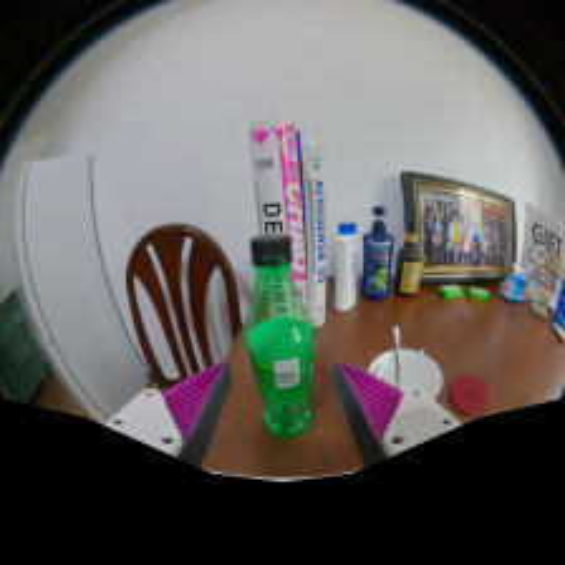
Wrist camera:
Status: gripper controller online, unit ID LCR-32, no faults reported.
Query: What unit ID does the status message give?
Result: The unit ID is LCR-32.
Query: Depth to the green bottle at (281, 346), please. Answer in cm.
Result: 16 centimetres.
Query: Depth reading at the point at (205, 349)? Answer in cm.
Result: 71 centimetres.
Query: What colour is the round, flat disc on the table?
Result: Dark red
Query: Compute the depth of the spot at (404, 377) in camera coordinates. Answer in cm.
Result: 23 centimetres.
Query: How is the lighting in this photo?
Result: Fairly bright and even
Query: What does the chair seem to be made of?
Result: The chair seems to be made of dark wood.
